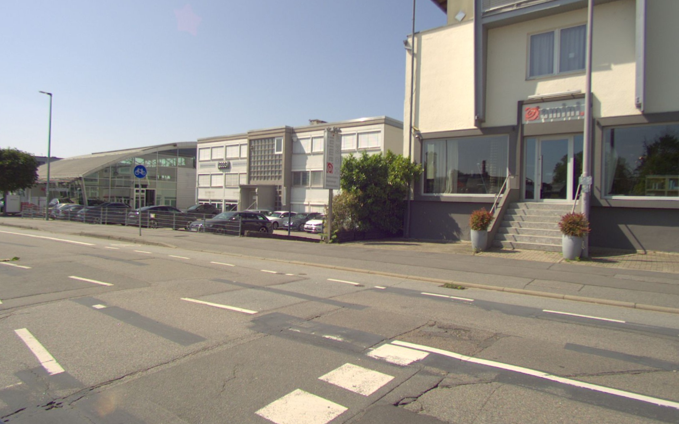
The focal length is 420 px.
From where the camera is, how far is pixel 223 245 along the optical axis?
15138mm

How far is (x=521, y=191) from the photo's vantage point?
50.7 ft

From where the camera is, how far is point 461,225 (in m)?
16.9

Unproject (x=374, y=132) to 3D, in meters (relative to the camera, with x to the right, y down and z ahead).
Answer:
(2.80, -6.29, 34.41)

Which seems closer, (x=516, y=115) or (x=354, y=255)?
(x=354, y=255)

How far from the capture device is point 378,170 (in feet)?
55.1

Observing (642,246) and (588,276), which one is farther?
(642,246)

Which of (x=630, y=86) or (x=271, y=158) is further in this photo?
(x=271, y=158)

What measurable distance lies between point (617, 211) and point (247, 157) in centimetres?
3369

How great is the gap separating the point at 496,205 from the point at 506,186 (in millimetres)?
821

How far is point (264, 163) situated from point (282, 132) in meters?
3.60

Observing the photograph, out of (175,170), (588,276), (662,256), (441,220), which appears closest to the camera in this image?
(588,276)

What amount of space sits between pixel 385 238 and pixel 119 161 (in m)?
42.8

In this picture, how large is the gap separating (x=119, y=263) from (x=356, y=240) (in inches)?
344

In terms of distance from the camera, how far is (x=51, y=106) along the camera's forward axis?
2941 centimetres

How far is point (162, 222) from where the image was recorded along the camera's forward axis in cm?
2085

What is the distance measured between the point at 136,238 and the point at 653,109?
18.9 m

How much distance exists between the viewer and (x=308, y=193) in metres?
38.5

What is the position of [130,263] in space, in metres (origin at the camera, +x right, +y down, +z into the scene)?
(-5.19, 1.25, 10.10)

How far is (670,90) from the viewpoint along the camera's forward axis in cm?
1311

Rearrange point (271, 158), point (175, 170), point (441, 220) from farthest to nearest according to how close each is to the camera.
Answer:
point (175, 170) > point (271, 158) > point (441, 220)

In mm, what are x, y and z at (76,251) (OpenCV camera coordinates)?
(-8152, 1192, 12475)

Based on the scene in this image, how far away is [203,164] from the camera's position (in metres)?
47.8
